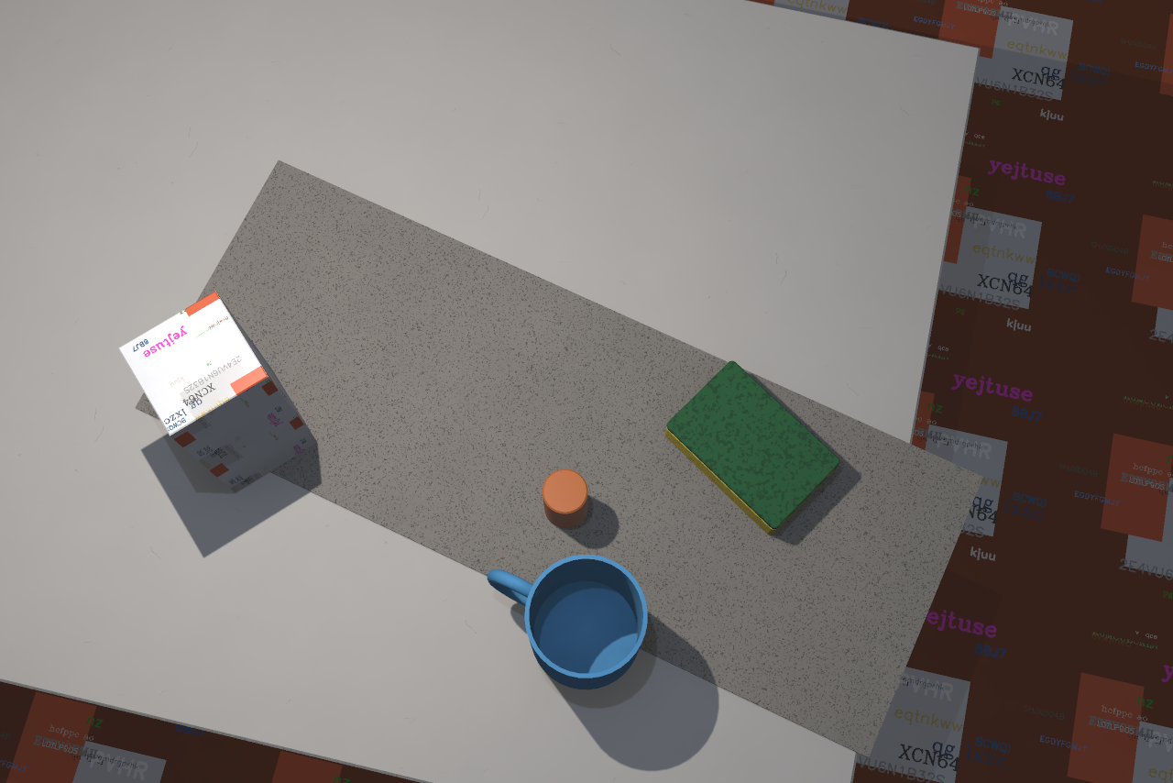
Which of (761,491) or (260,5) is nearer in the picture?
(761,491)

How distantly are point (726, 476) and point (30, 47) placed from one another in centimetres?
68.2

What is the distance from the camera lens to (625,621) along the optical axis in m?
1.073

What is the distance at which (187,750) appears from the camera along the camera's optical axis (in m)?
1.795

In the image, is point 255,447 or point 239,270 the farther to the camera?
point 239,270

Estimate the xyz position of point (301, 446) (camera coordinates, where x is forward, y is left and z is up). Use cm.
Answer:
(109.8, 21.7, -4.2)

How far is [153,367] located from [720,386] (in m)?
0.414

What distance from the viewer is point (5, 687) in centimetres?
181.5

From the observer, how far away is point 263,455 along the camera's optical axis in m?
1.064

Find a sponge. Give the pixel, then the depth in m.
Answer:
(750, 447), 1.080 m

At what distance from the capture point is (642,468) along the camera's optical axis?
110.8 centimetres

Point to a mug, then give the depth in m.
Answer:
(580, 618), 1.073 m

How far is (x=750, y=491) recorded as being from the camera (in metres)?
1.071

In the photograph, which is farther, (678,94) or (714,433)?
(678,94)

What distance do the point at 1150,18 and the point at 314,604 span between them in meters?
1.584

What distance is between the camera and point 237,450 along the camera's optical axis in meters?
1.024

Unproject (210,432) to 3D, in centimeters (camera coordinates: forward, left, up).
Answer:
(96.2, 25.1, -2.7)

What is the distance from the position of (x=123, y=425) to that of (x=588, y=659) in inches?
15.89

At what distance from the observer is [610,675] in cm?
97.8
